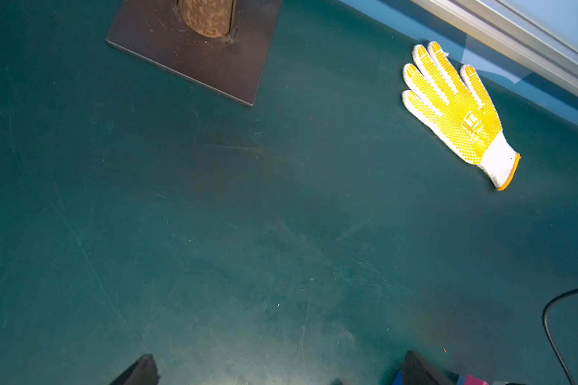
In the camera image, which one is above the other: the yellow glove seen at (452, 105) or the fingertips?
the yellow glove seen at (452, 105)

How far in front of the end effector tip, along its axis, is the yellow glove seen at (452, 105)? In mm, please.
313

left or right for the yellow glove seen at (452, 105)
right

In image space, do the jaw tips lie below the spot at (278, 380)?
no

